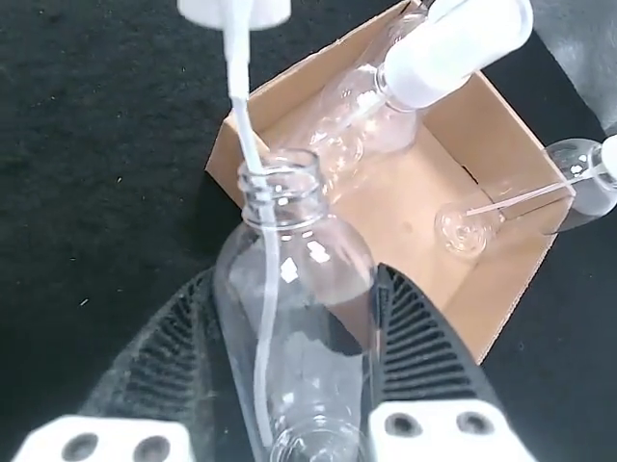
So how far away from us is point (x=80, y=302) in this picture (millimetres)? 187
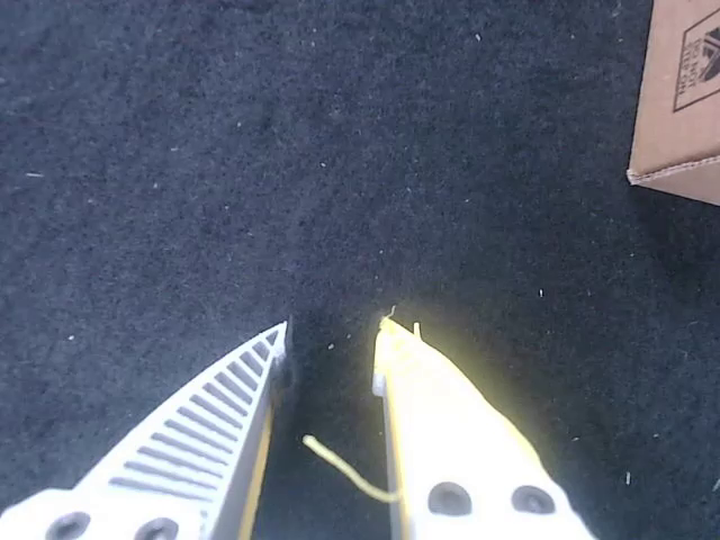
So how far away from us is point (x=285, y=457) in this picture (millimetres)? 135
